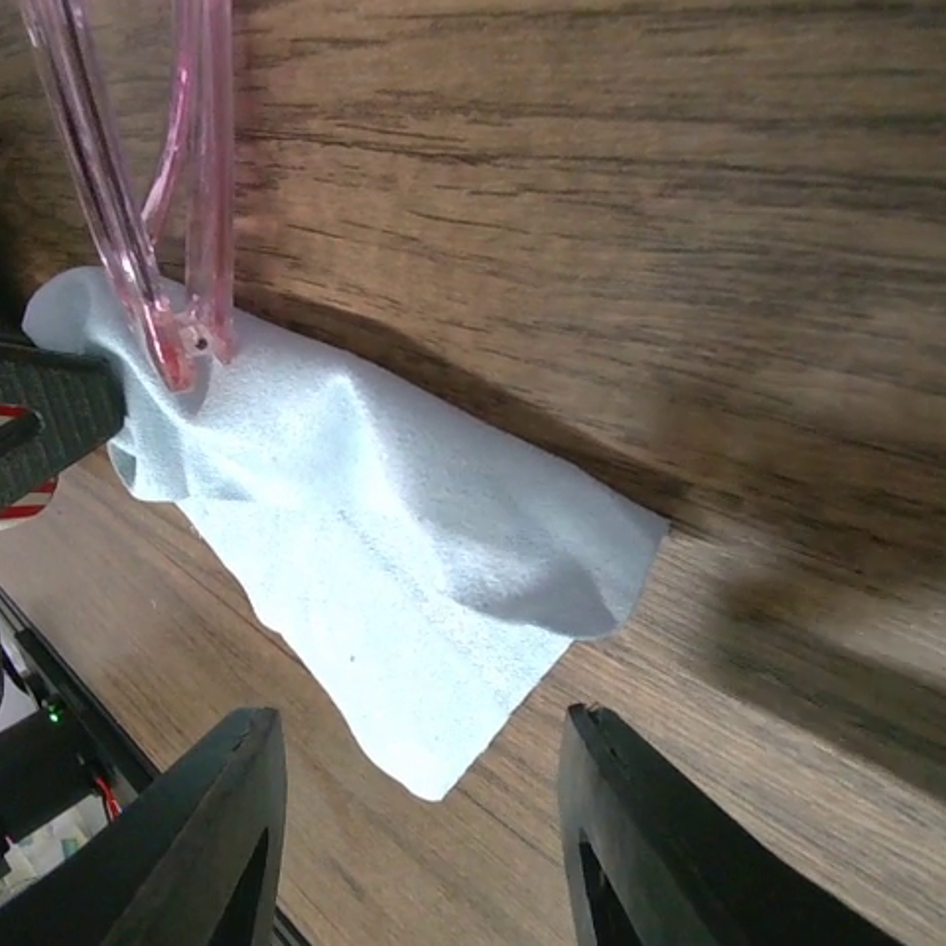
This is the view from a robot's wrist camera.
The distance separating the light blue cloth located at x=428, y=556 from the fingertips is 1.1 inches.
